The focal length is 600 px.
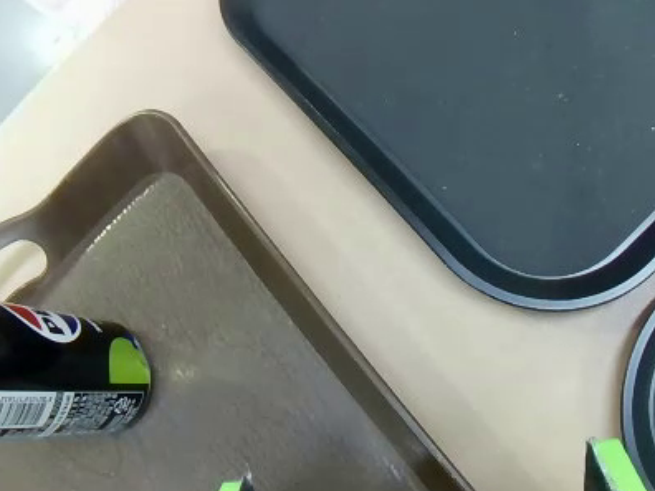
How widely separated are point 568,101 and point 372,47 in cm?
9.4

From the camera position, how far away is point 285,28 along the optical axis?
0.944 feet

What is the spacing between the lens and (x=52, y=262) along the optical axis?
0.294 meters

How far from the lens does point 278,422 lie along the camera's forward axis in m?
0.247

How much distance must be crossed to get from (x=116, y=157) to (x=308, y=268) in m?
0.112

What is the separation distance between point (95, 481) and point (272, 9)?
253 mm

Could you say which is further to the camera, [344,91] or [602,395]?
[344,91]

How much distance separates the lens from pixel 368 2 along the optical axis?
27.9 centimetres

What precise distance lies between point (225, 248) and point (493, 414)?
0.138 metres

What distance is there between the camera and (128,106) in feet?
1.005

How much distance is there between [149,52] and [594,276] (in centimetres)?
25.3

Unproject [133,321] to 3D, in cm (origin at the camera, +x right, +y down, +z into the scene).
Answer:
(-9.4, 3.5, 27.5)

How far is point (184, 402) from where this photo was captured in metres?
0.260

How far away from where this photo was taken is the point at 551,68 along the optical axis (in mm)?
249

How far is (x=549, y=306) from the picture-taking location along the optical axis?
22.7cm

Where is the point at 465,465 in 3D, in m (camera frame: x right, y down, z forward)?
(0.056, 0.089, 0.226)

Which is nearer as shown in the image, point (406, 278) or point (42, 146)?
point (406, 278)

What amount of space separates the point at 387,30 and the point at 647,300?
6.69 inches

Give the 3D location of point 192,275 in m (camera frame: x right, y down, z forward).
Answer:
(-0.063, 0.013, 0.272)

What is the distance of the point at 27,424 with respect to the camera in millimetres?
192
